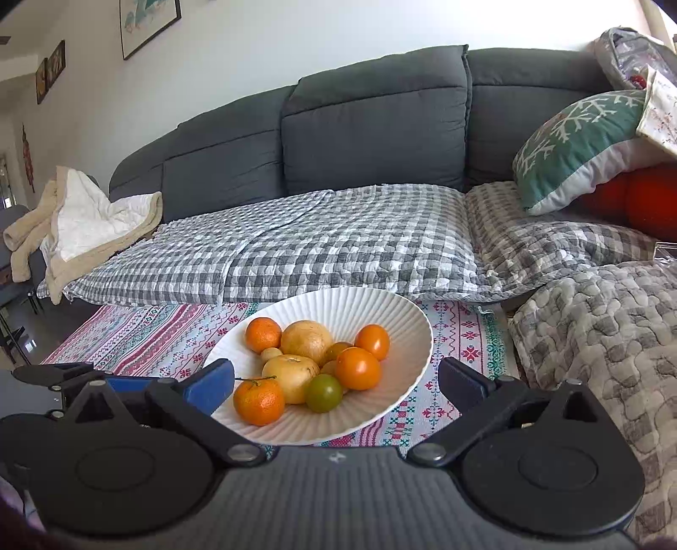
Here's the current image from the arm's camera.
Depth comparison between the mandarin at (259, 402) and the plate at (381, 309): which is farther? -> the plate
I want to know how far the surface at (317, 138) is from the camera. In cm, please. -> about 85.7cm
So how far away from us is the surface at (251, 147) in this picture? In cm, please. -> about 98.3cm
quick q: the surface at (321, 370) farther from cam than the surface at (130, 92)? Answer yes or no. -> no
